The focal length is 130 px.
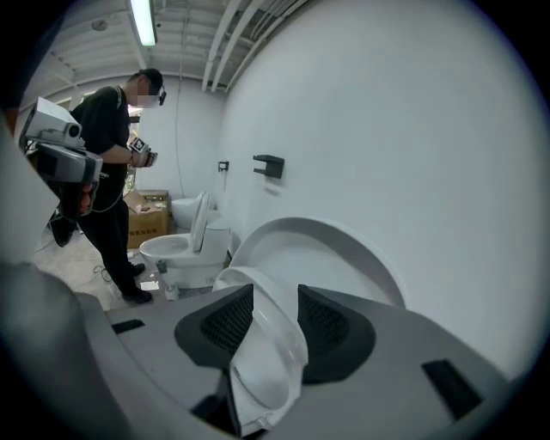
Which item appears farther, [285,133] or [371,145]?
[285,133]

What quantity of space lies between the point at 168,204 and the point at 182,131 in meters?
1.267

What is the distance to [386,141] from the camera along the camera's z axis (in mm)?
233

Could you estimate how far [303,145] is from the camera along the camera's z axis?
1.534 ft

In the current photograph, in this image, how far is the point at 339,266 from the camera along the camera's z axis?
15.3 centimetres

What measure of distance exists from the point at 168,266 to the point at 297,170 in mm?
1025

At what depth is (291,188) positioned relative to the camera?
0.545 meters

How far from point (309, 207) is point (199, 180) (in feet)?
7.658

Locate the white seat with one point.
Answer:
[263, 344]

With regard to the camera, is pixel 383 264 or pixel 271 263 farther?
pixel 271 263

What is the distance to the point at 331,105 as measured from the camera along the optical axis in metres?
0.341

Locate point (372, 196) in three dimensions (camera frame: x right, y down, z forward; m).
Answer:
(0.246, -0.065, 0.283)

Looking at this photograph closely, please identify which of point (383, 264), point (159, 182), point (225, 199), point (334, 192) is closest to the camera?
point (383, 264)

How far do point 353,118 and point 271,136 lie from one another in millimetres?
468

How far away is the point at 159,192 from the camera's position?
168.7 centimetres

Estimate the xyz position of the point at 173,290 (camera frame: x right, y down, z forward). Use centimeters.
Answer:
(-79.8, 53.3, 79.1)

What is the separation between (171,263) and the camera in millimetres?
754

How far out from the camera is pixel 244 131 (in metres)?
0.982
